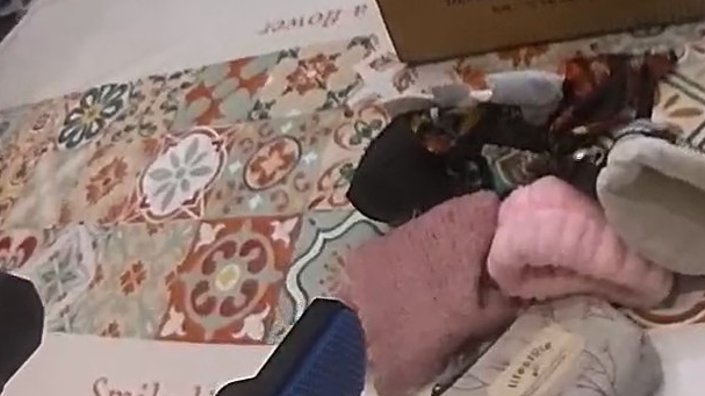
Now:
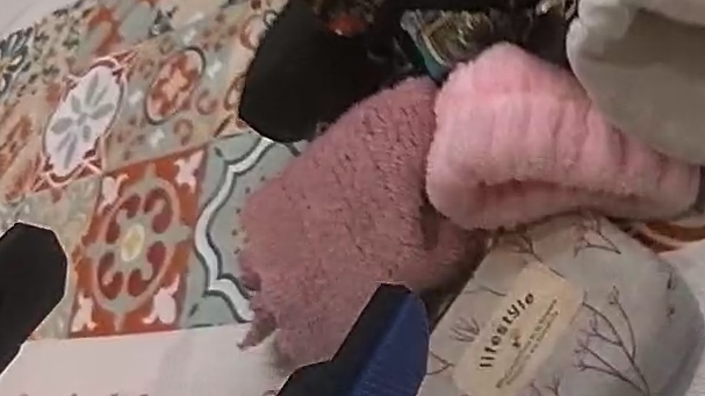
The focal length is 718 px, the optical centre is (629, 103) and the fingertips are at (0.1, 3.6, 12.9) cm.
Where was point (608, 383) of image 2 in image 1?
out of view
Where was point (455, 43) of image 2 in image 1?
[519, 171]
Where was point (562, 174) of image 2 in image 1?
[581, 265]
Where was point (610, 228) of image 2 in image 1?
[608, 307]
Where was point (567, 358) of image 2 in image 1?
[569, 381]
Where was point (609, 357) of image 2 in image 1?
[598, 381]
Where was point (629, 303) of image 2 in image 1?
[615, 350]
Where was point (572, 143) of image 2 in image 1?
[590, 245]
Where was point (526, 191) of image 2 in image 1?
[556, 274]
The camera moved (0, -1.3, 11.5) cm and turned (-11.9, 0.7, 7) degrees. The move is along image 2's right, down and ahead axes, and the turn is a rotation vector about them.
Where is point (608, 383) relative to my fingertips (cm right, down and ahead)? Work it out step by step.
Same point in image 1: out of view, so can't triangulate
Depth by eye ≈ 18.2 cm
Right of the camera ≈ -0.6 cm
Down from the camera ≈ 7.5 cm
From the fingertips = (right, down, depth) - fingertips = (-0.6, 7.5, 18.2) - (0.1, 3.6, 12.9) = (-0.7, 3.9, 5.3) cm
Between the fingers? no
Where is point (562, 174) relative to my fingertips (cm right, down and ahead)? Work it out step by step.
Same point in image 1: (581, 265)
Lens distortion: small
Corrected for the turn = (581, 265) rotated by (11.9, -0.7, -7) degrees = (584, 119)
Disparity in y = 119 - 174 = -55 px
Pixels from centre = 119 - 103 = 16 px
Depth = (focal length × move down - pixels from centre × move ahead) / disparity = (718 × (-1.3) - 16 × 11.5) / (-55) = (-933.4 - 184) / (-55) = -1117.4 / (-55) = 20.3 cm
Right of the camera = (x - centre x) × depth / focal length = (562 - 629) × 20.3 / 718 = -1.9 cm
Down from the camera = (y - centre y) × depth / focal length = (174 - 103) × 20.3 / 718 = 2.0 cm
From the fingertips = (right, down, depth) - fingertips = (-1.9, 2.0, 20.3) - (0.1, 3.6, 12.9) = (-2.0, -1.6, 7.4) cm
Between the fingers? no
